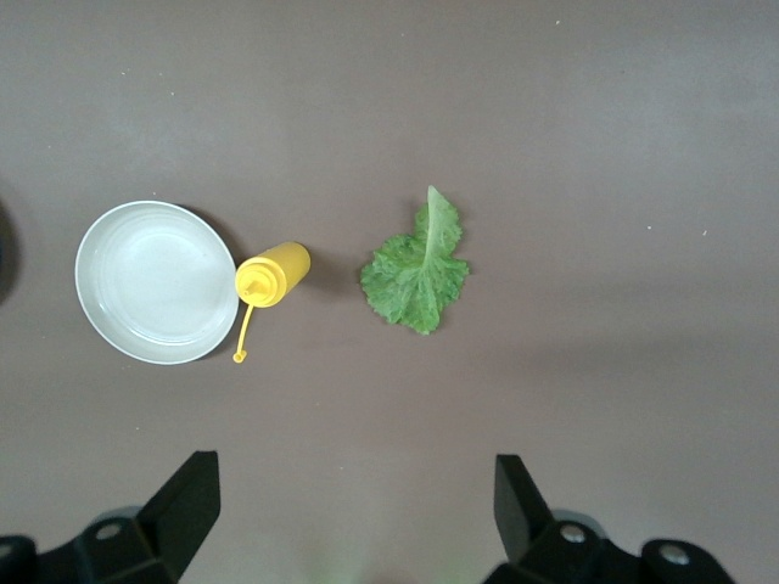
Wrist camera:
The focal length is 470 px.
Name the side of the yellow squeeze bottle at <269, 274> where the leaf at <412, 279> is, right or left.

right

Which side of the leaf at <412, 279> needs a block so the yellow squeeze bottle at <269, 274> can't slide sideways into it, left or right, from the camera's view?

left

